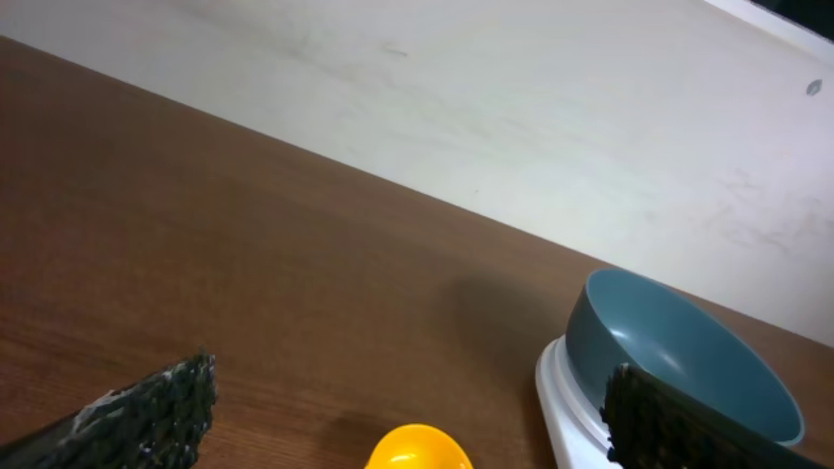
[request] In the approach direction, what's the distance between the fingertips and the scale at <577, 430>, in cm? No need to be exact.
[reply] 15 cm
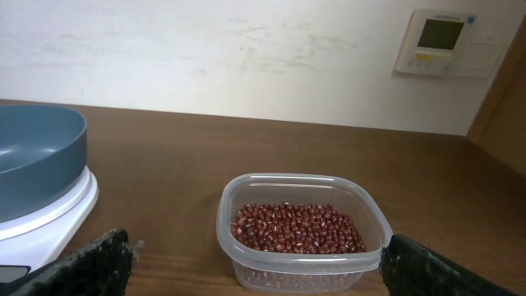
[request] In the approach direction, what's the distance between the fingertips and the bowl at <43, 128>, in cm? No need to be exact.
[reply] 25 cm
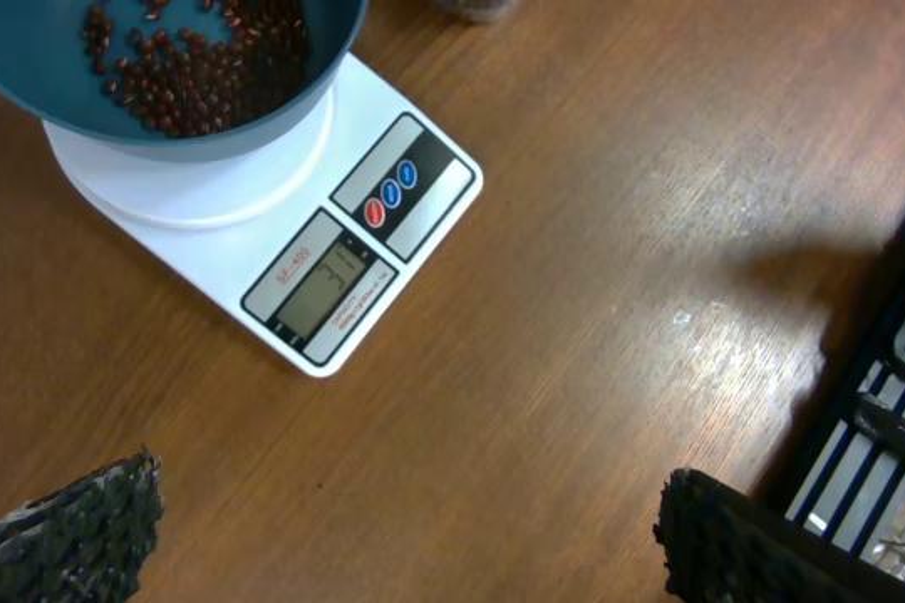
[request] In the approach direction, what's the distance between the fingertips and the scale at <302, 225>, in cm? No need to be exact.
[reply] 21 cm
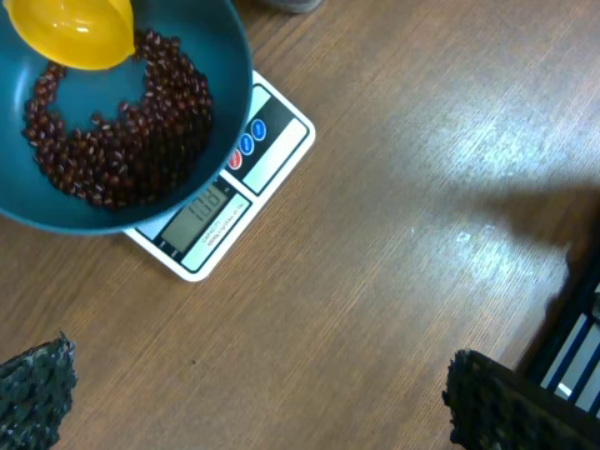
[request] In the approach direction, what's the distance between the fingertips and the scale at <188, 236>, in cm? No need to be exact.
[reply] 19 cm
